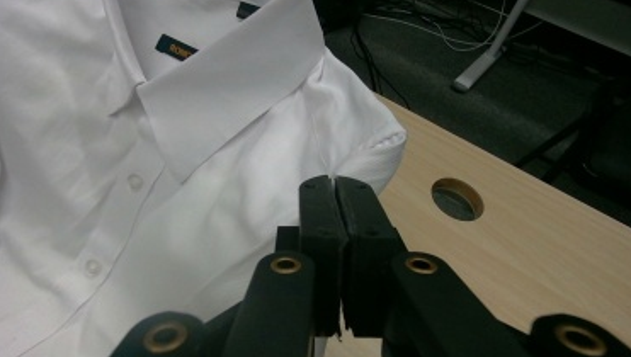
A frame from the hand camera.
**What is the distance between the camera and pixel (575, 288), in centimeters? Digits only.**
30.5

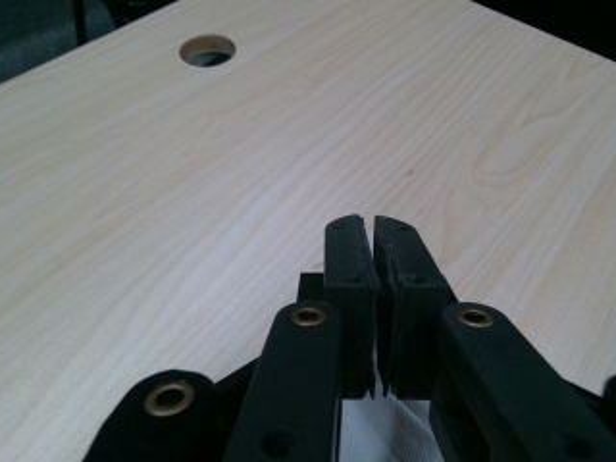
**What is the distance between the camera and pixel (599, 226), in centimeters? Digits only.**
27.4

